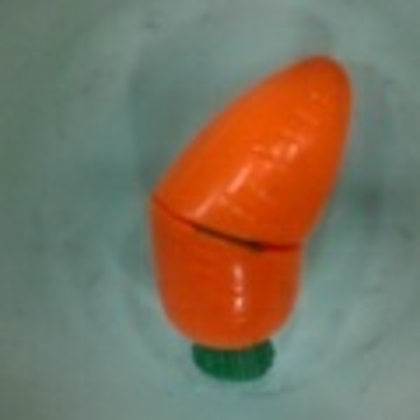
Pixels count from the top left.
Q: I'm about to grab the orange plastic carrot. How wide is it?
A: Roughly 3.3 centimetres.
